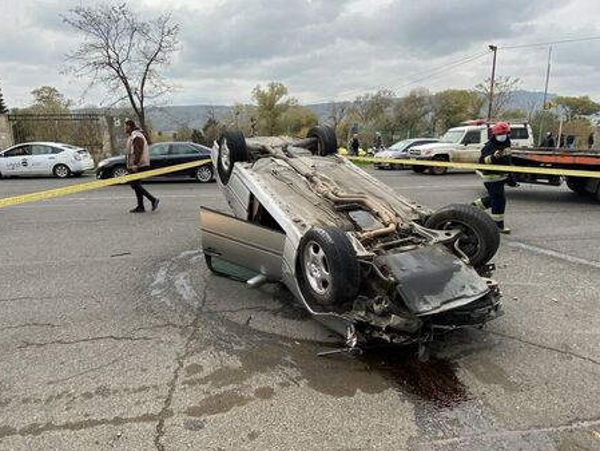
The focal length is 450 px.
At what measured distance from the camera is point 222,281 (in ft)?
16.1

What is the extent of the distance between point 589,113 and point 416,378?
74.5 m

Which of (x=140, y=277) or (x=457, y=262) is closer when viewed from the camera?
(x=457, y=262)

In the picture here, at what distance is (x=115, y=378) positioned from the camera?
299cm

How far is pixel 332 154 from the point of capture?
600 cm

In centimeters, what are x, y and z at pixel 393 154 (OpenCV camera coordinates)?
(407, -311, 1989)

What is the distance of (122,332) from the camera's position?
12.0ft

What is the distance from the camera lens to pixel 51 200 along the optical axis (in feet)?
35.1

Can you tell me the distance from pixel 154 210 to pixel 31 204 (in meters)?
3.35

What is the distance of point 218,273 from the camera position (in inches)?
195

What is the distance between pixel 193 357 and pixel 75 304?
1748 millimetres

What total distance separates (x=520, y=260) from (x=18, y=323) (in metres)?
5.62

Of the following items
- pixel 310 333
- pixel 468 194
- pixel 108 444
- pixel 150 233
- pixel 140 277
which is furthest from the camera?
pixel 468 194

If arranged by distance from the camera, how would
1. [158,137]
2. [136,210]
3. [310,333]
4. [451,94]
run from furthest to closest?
[451,94]
[158,137]
[136,210]
[310,333]

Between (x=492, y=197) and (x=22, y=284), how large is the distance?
21.4 ft

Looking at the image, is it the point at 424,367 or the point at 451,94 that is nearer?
the point at 424,367

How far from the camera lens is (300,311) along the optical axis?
4092 mm

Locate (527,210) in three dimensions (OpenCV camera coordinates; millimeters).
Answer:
(4511, -293, 9190)

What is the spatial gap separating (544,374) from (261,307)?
230 cm

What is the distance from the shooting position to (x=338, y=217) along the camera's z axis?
157 inches

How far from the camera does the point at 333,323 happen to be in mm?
3404

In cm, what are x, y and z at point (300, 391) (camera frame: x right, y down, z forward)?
(0, 107, 289)

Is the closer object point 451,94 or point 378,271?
point 378,271
